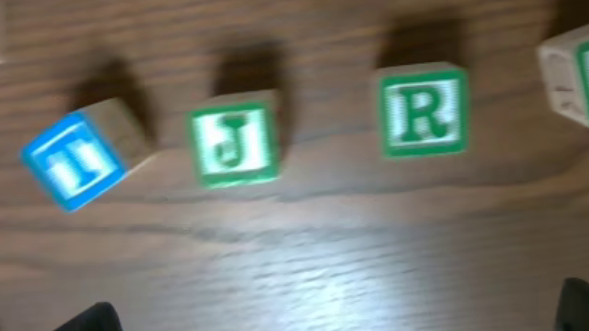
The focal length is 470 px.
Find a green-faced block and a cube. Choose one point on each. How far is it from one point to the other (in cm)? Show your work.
Green-faced block: pixel (424, 88), depth ≈ 16.2 cm
Cube: pixel (90, 149), depth ≈ 17.5 cm
Gap in the image plane ≈ 12.4 cm
Depth gap = 17.5 − 16.2 = 1.3 cm
Straight-line distance = √(gap in the image plane² + depth gap²) = √(12.4² + 1.3²) = 12.5 cm
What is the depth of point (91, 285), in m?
0.23
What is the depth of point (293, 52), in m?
0.19
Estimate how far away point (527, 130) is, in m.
0.19
